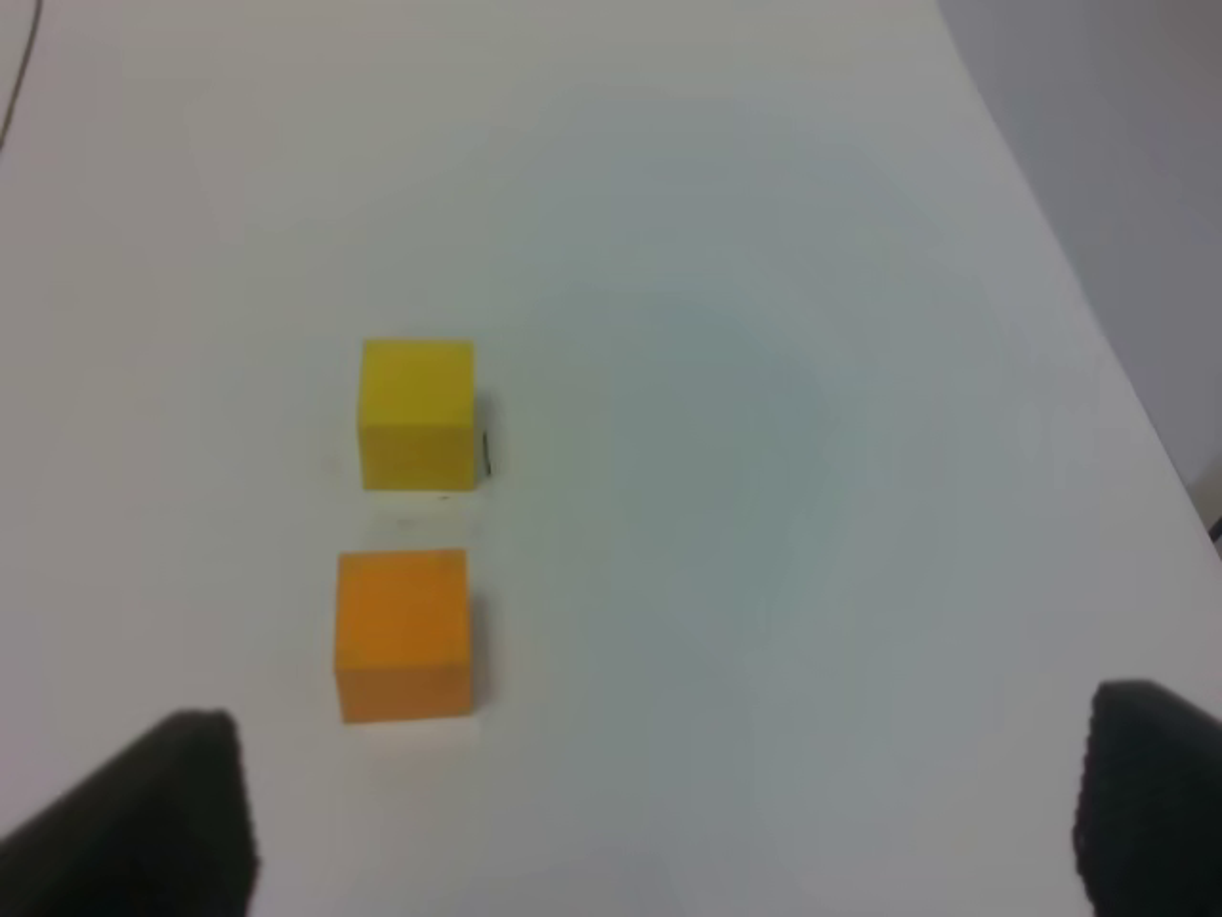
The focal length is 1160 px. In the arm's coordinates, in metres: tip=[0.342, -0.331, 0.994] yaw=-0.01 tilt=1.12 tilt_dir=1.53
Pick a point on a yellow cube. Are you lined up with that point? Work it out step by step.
Yellow cube: pixel (417, 383)
Spot straight below the gripper: below the image
Offset right in the image: about -0.052 m
Offset up in the image: about 0.239 m
Image right, in the arm's axes = (cos(yaw), sin(yaw)) = (cos(-0.01), sin(-0.01)) = (1.000, -0.010)
Image up, in the arm's axes = (-sin(yaw), cos(yaw)) = (0.010, 1.000)
Move = offset right * image right + offset up * image up = -0.052 * (1.000, -0.010) + 0.239 * (0.010, 1.000) = (-0.050, 0.240) m
New position = tip + move = (0.342, -0.331) + (-0.050, 0.240) = (0.292, -0.091) m
Length of the move = sqrt((-0.050)^2 + 0.240^2) = 0.245 m
Lined up (within 0.02 m)? 0.245 >= 0.02, so no
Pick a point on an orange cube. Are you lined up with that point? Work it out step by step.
Orange cube: pixel (401, 602)
Spot straight below the gripper: below the image
Offset right in the image: about -0.049 m
Offset up in the image: about 0.148 m
Image right, in the arm's axes = (cos(yaw), sin(yaw)) = (cos(-0.01), sin(-0.01)) = (1.000, -0.010)
Image up, in the arm's axes = (-sin(yaw), cos(yaw)) = (0.010, 1.000)
Move = offset right * image right + offset up * image up = -0.049 * (1.000, -0.010) + 0.148 * (0.010, 1.000) = (-0.048, 0.148) m
New position = tip + move = (0.342, -0.331) + (-0.048, 0.148) = (0.294, -0.183) m
Length of the move = sqrt((-0.048)^2 + 0.148^2) = 0.156 m
Lined up (within 0.02 m)? 0.156 >= 0.02, so no
